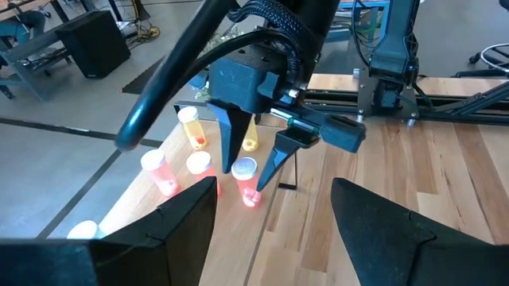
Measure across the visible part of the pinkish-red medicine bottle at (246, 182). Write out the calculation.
True span: about 5.7 cm
Edge pixels: (243, 158), (249, 206)
Span in pixels = sqrt((249 - 243)^2 + (206 - 158)^2) = 48 px
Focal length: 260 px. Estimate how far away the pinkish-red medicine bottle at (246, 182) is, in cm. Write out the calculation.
Depth = focal length * true span / span in pixels = 260 * 5.7 / 48 = 30.9 cm
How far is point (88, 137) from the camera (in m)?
2.117
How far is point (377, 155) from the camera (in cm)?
51.2
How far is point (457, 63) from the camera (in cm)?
203.4
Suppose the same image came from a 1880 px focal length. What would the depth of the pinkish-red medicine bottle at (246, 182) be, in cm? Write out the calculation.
Depth = focal length * true span / span in pixels = 1880 * 5.7 / 48 = 223.2 cm
